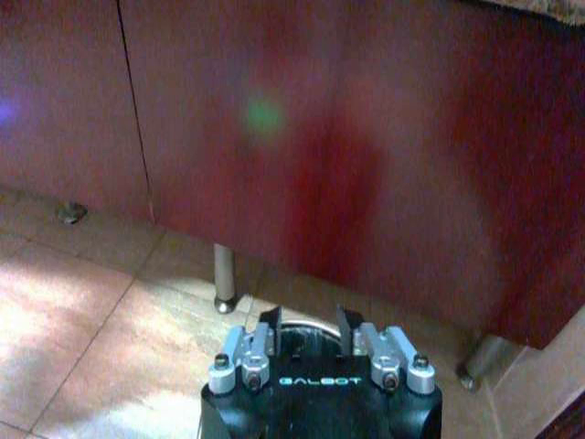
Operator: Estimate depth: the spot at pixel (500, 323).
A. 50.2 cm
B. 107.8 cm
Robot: A
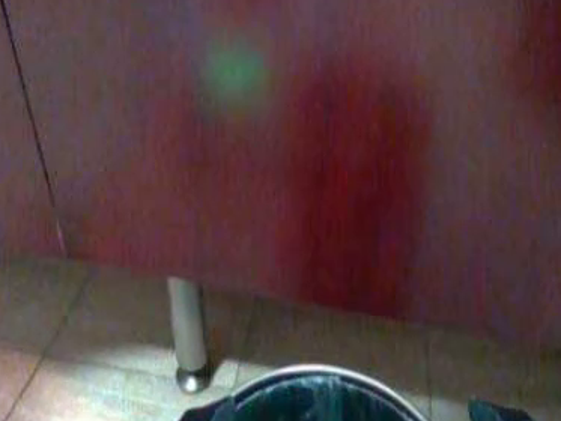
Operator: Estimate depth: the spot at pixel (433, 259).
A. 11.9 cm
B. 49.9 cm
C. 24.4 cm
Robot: B
